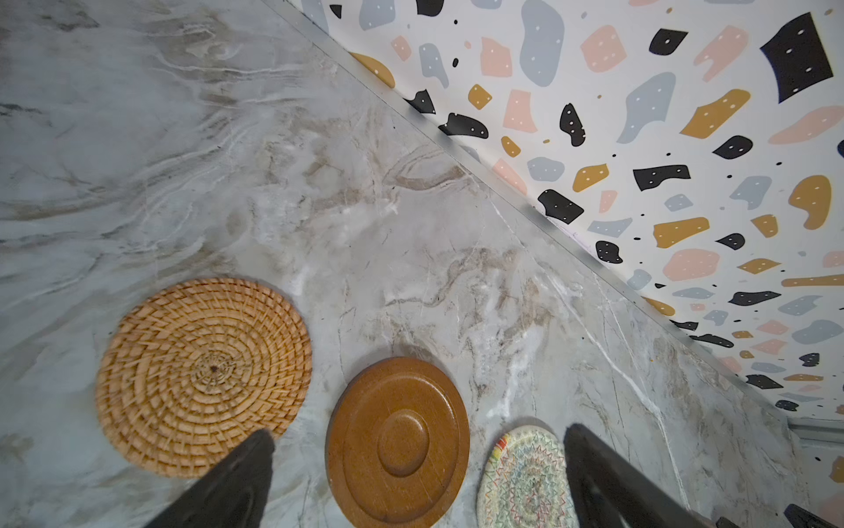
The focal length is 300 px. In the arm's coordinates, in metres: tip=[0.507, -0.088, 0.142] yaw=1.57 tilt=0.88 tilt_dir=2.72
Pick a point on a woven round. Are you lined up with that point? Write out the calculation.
Woven round: at (203, 376)
Spot straight below the gripper: (332, 417)
Offset right in the picture ≈ -0.076 m
Offset up in the picture ≈ 0.024 m
Picture right, in the arm's axes = (cos(yaw), sin(yaw)) = (cos(1.57), sin(1.57)) = (0.001, 1.000)
Picture up, in the arm's axes = (-sin(yaw), cos(yaw)) = (-1.000, 0.001)
Move = offset right * picture right + offset up * picture up = -0.076 * (0.001, 1.000) + 0.024 * (-1.000, 0.001) = (-0.024, -0.076) m
Target = tip + move = (0.507, -0.088) + (-0.024, -0.076) = (0.483, -0.164) m
Distance to move = sqrt((-0.024)^2 + (-0.076)^2) = 0.080 m
Lined up (within 0.02 m)? 0.080 >= 0.02, so no
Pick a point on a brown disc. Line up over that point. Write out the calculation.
Brown disc: at (397, 444)
Spot straight below the gripper: (332, 417)
Offset right in the picture ≈ 0.047 m
Offset up in the picture ≈ -0.019 m
Picture right, in the arm's axes = (cos(yaw), sin(yaw)) = (cos(1.57), sin(1.57)) = (0.001, 1.000)
Picture up, in the arm's axes = (-sin(yaw), cos(yaw)) = (-1.000, 0.001)
Move = offset right * picture right + offset up * picture up = 0.047 * (0.001, 1.000) + (-0.019) * (-1.000, 0.001) = (0.019, 0.047) m
Target = tip + move = (0.507, -0.088) + (0.019, 0.047) = (0.526, -0.041) m
Distance to move = sqrt(0.019^2 + 0.047^2) = 0.051 m
Lined up to begin with (within 0.02 m)? 0.051 >= 0.02, so no
